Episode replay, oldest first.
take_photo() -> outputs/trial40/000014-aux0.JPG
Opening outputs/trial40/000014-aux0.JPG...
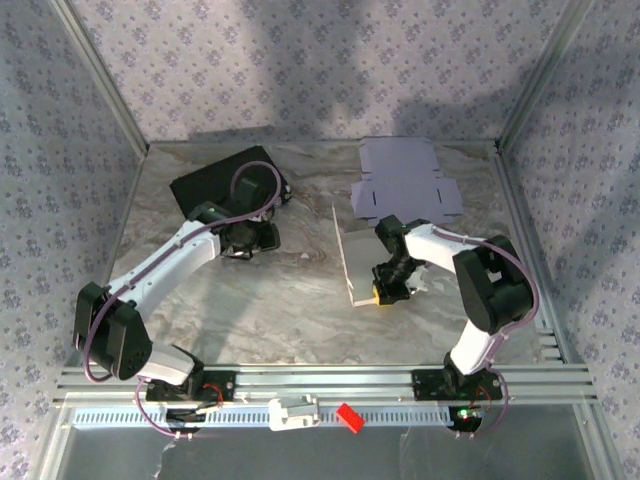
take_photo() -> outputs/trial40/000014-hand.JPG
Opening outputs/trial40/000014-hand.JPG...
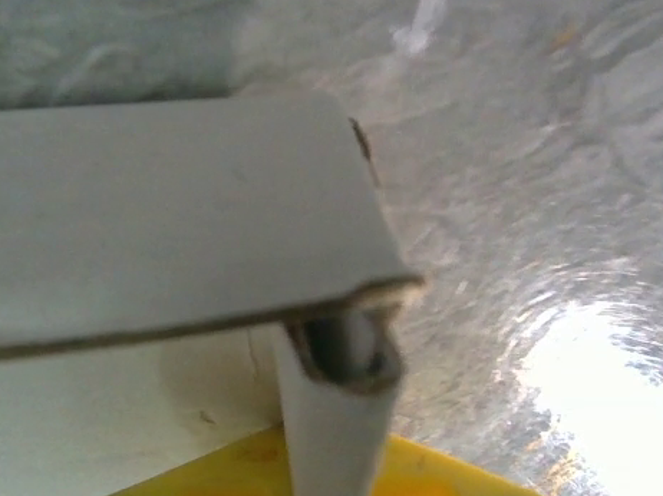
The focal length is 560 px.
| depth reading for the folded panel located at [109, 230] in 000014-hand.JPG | 41 mm |
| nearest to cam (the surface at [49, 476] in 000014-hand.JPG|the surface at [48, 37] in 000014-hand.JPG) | The surface at [48, 37] in 000014-hand.JPG |
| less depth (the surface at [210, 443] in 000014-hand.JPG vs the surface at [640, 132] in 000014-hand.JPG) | The surface at [640, 132] in 000014-hand.JPG |
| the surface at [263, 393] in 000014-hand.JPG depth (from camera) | 82 mm |
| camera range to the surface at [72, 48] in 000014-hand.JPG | 43 mm |
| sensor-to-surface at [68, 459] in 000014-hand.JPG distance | 81 mm |
